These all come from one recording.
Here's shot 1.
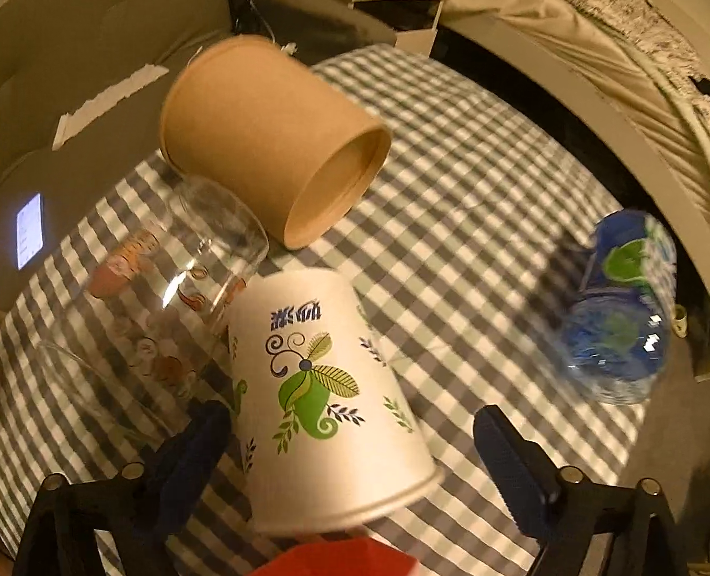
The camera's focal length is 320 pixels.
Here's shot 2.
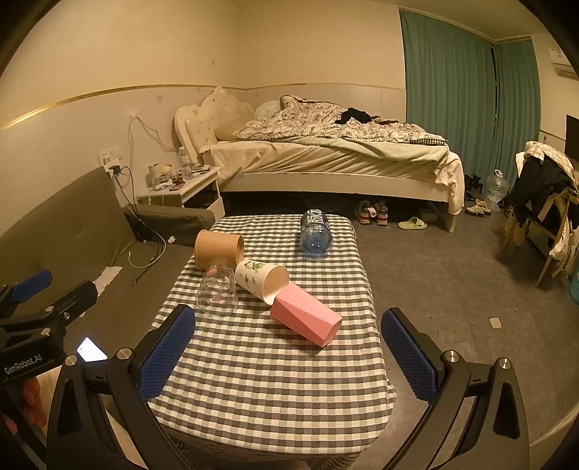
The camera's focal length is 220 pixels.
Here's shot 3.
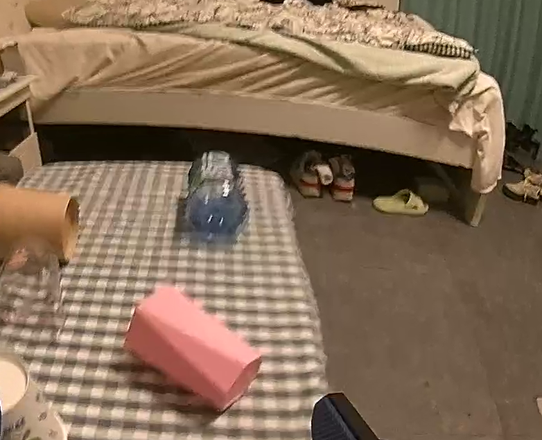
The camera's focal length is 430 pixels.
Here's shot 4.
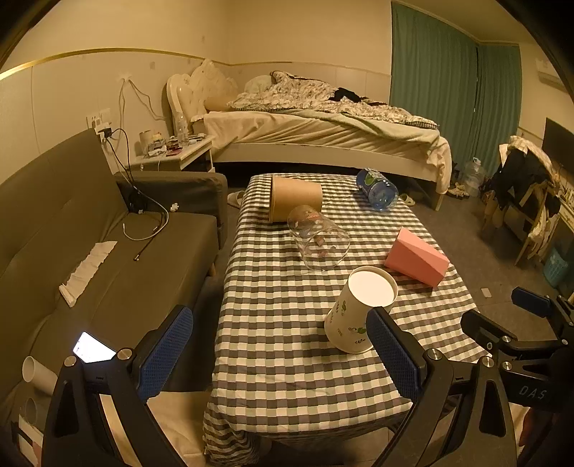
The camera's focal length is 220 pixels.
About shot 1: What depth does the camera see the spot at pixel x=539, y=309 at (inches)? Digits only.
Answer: 6.8
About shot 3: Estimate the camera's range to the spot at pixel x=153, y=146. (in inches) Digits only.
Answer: 70.6
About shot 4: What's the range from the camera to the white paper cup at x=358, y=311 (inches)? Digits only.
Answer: 7.4
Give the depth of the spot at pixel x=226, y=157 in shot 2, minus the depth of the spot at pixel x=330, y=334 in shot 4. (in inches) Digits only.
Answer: 50.5
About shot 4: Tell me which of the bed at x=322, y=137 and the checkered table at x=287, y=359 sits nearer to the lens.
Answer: checkered table
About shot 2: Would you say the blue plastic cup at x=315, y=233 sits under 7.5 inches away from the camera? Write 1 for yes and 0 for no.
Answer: 0
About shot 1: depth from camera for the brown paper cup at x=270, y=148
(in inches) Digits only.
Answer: 4.3
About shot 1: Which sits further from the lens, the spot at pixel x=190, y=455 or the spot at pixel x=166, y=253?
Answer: spot at pixel x=166, y=253
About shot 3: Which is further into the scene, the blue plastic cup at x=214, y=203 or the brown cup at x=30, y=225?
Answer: blue plastic cup
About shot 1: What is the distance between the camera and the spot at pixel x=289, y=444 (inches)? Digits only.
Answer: 3.0
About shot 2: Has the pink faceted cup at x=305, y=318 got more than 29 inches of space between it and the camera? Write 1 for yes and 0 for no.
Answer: 0
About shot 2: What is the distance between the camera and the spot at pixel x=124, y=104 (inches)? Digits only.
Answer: 34.2
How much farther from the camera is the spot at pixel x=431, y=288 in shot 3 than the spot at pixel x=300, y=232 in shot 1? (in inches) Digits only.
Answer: 45.8
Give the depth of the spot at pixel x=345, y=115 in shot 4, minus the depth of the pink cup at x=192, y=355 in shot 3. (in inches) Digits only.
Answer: 37.9
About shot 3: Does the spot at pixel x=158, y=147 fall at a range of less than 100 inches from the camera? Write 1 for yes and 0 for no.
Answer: 1
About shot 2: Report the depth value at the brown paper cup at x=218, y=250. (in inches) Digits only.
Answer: 16.8
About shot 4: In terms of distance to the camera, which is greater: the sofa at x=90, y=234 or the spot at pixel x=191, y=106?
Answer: spot at pixel x=191, y=106
